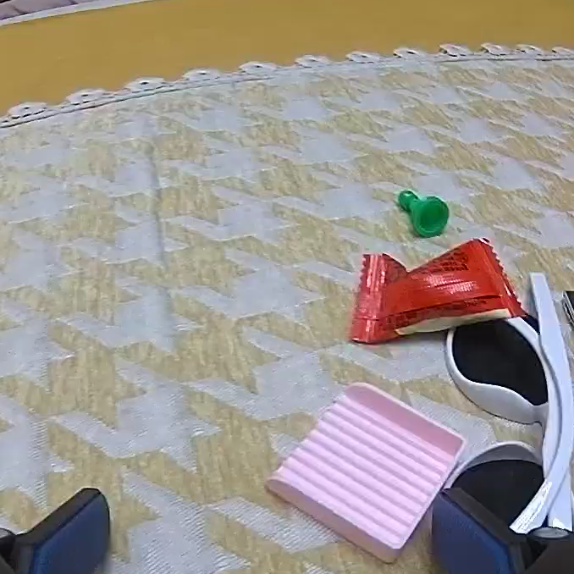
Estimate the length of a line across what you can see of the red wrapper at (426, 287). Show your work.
Real size ≈ 5.3 cm
Endpoints: (355, 301), (503, 273)
Size in the image = √((503 − 355)² + (301 − 273)²) = 151 px
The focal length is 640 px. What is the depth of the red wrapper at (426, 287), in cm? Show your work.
Depth = focal length × real size / size in the image = 640 × 5.3 / 151 = 22.5 cm
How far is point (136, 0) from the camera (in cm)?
45.9
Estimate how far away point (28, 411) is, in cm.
19.2
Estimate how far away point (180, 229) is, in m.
0.26
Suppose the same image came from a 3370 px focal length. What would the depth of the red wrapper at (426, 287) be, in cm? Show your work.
Depth = focal length × real size / size in the image = 3370 × 5.3 / 151 = 118.3 cm
